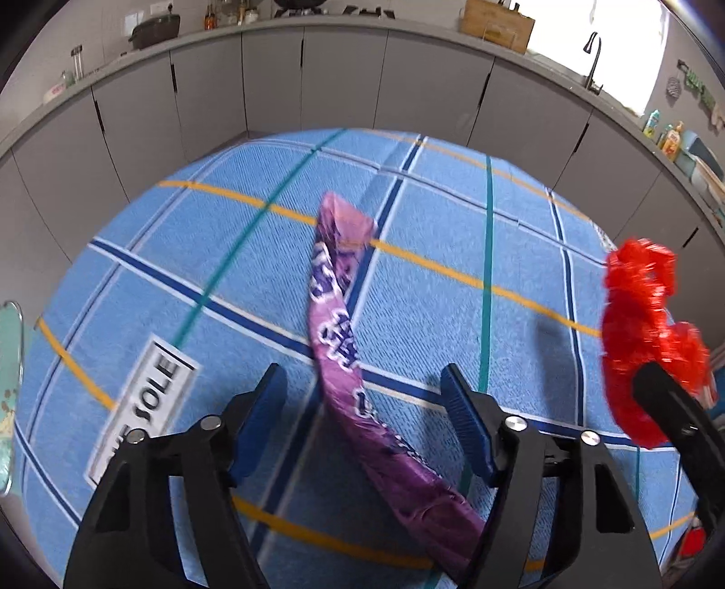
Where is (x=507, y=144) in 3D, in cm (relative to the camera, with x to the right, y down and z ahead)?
(58.9, -62.9, 90.6)

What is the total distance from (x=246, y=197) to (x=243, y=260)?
0.057 m

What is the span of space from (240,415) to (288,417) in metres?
0.038

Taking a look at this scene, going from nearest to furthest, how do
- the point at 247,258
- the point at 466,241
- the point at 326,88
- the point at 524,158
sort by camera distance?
the point at 247,258, the point at 466,241, the point at 524,158, the point at 326,88

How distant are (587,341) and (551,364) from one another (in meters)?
0.047

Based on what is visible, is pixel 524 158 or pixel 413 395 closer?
pixel 413 395

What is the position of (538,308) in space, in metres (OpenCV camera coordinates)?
(0.117, 0.007, 0.160)

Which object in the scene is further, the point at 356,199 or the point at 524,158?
the point at 524,158

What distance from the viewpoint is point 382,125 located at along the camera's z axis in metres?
1.092

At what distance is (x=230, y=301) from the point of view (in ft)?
0.454

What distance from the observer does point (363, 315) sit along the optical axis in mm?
144

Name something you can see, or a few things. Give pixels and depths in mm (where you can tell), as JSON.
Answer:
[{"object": "purple wrapper", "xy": [344, 335], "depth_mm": 116}, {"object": "bowl", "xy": [8, 389]}]

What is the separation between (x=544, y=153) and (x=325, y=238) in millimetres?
1182

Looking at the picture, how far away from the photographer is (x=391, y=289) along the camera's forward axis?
0.155 meters

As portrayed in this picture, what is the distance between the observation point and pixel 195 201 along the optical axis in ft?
0.561

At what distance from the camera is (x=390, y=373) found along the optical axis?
0.129 metres

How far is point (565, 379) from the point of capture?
0.133 m

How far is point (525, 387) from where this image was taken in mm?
129
